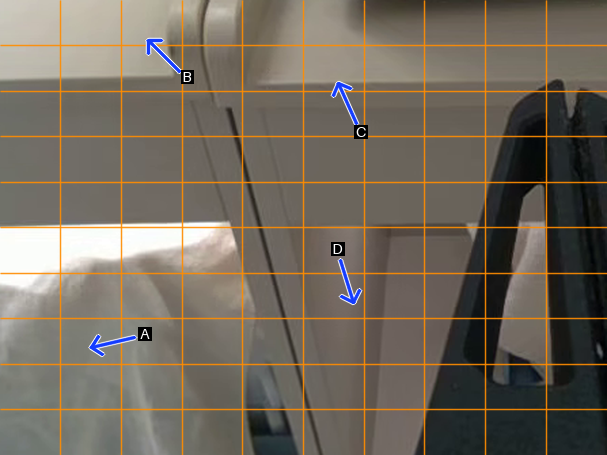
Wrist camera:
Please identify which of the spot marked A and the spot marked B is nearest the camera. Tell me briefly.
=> It's the spot marked B.
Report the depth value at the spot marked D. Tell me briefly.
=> It's 72 centimetres away.
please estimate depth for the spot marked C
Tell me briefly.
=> Depth: 41 centimetres.
